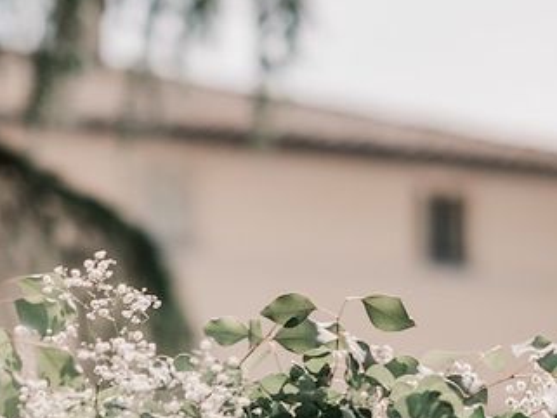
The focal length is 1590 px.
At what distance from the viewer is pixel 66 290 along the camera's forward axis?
194cm

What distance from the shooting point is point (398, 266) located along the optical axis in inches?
1024

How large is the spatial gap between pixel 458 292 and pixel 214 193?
176 inches

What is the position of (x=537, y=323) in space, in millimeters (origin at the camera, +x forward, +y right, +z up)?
(26934, 4349, -1930)

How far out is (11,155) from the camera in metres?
8.05

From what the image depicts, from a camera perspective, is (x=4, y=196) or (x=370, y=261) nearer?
(x=4, y=196)

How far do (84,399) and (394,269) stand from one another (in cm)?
2425

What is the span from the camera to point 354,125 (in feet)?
88.4

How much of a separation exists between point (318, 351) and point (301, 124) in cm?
2398

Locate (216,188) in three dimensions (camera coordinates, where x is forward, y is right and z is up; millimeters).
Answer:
(25051, -986, 329)

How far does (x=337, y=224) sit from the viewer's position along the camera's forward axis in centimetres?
2580

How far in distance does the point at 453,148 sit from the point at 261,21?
1878 cm

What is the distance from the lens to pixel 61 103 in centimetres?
838

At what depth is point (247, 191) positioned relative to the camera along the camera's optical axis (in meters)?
25.3

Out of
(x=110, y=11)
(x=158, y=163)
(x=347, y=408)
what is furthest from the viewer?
(x=158, y=163)

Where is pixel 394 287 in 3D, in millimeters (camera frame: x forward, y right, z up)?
(25611, 1866, -1256)

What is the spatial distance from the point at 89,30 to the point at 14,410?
664 centimetres

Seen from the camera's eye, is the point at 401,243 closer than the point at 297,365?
No

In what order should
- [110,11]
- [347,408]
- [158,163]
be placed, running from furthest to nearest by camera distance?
[158,163]
[110,11]
[347,408]

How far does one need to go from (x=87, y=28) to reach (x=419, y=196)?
736 inches

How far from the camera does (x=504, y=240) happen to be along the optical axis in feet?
88.6

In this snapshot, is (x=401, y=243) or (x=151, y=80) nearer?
(x=151, y=80)

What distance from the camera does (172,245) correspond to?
80.8ft
